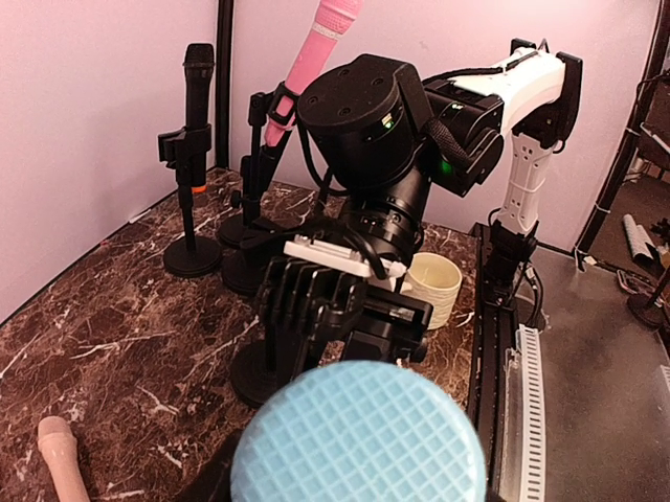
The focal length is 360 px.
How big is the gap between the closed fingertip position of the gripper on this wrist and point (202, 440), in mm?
347

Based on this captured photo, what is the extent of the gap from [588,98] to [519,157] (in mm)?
384

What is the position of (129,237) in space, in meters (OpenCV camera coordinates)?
(-0.397, -0.029, 0.649)

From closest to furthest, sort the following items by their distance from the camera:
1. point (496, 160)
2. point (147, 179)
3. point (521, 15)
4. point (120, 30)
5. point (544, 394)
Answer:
1. point (496, 160)
2. point (544, 394)
3. point (120, 30)
4. point (521, 15)
5. point (147, 179)

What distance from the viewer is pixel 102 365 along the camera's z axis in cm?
41.5

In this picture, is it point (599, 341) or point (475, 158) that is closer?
point (475, 158)

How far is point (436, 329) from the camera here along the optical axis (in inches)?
21.50

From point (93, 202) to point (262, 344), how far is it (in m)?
0.453

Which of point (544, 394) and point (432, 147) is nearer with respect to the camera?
point (432, 147)

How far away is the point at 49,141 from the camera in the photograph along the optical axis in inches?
18.22

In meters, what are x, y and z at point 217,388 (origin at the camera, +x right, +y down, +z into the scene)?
(-0.140, 0.174, 0.423)

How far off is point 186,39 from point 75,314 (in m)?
0.637

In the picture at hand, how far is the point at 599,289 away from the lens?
678 mm

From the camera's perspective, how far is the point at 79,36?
43.2 centimetres

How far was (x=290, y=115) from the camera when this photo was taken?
419 mm

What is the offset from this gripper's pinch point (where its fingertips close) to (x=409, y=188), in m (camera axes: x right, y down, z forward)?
(0.053, -0.096, 0.140)

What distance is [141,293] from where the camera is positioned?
53.6 centimetres

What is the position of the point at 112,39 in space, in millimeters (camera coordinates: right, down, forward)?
(-397, -396, 503)

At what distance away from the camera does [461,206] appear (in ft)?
2.784

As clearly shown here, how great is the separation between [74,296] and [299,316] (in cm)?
56.5

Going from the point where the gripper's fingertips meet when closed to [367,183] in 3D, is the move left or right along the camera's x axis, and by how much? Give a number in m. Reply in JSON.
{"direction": "right", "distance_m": 0.022}

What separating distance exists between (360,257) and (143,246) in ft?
1.994

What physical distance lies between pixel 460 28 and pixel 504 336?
24.63 inches

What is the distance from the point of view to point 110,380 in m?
0.399

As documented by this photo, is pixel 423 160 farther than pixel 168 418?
No

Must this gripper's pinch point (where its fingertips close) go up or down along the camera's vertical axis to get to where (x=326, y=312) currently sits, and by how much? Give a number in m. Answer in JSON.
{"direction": "up", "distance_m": 0.033}

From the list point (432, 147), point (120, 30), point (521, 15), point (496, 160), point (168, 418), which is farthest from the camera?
point (521, 15)
